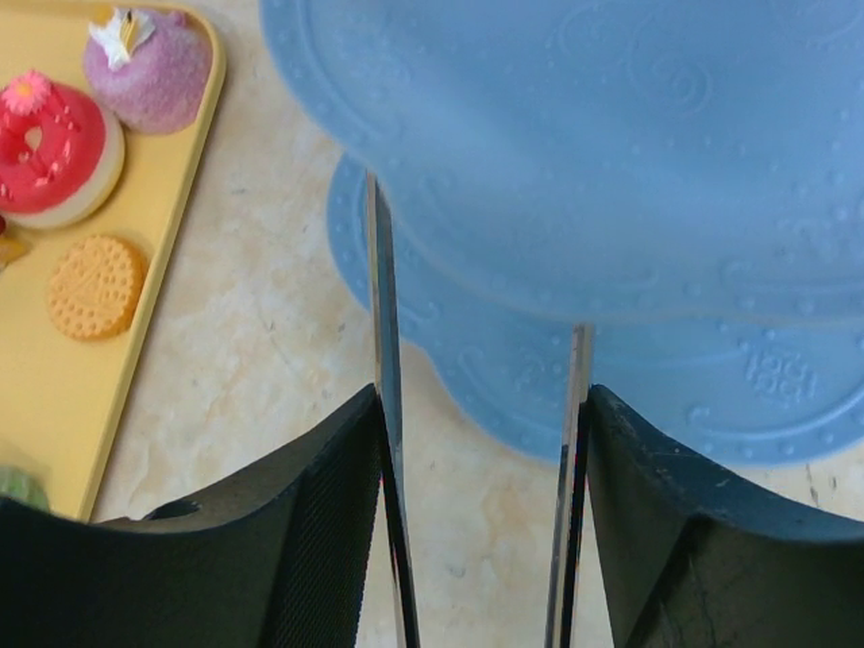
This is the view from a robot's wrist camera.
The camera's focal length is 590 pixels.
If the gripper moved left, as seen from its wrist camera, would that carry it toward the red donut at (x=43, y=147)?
Yes
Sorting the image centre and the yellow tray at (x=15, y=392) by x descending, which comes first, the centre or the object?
The centre
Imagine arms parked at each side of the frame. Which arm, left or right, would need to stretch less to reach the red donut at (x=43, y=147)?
Left
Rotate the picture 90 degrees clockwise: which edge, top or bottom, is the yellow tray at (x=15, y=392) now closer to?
Top
